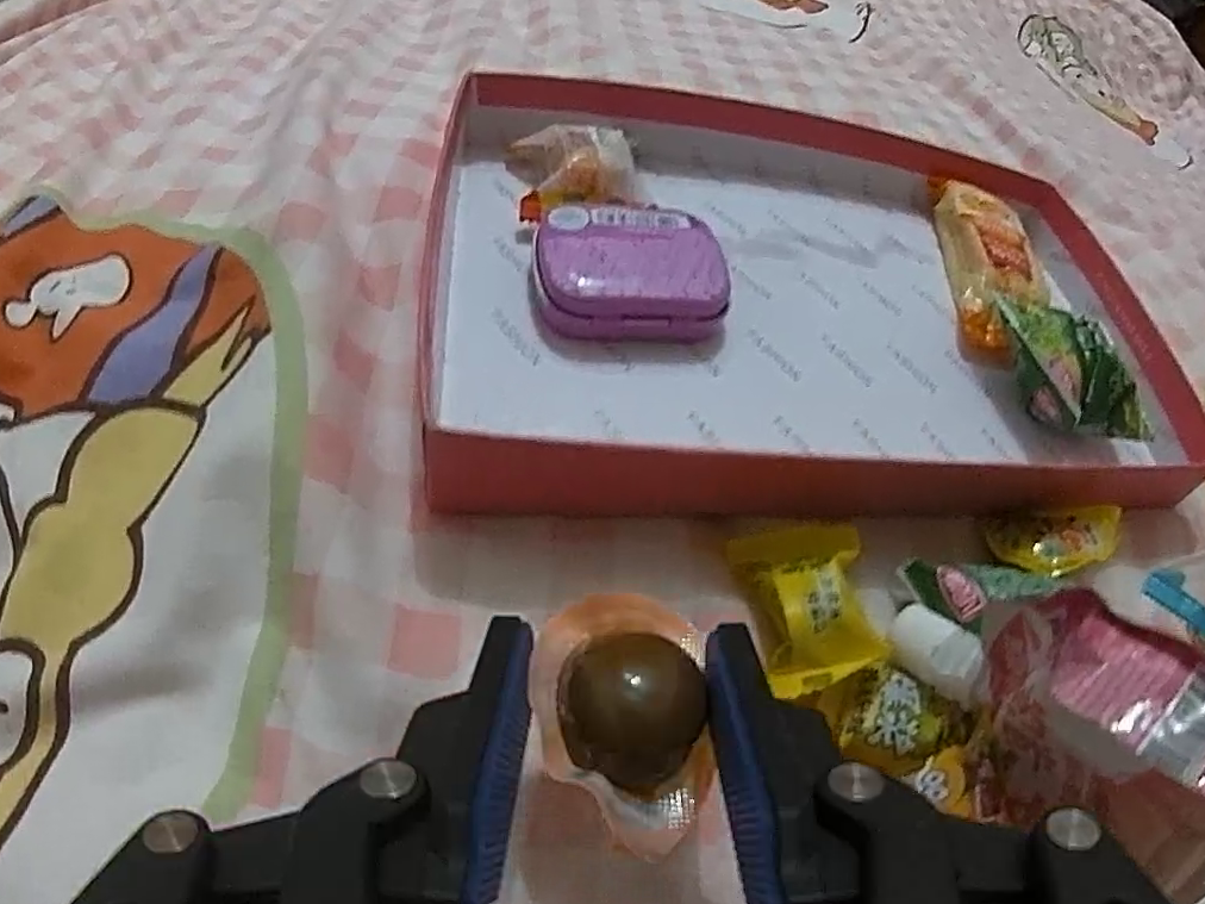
> In physical terms, which is narrower: the purple tin at x=618, y=272 or the brown ball candy?
brown ball candy
> depth relative to the camera, the brown ball candy vs the purple tin at x=618, y=272: farther or closer?
closer
> Relative to the photo, should the red box at x=704, y=449 be pushed down or up so it arrives at the brown ball candy?
down
> Vertically in the image, from the purple tin at x=618, y=272 to the red box at x=704, y=449: up or down?
down
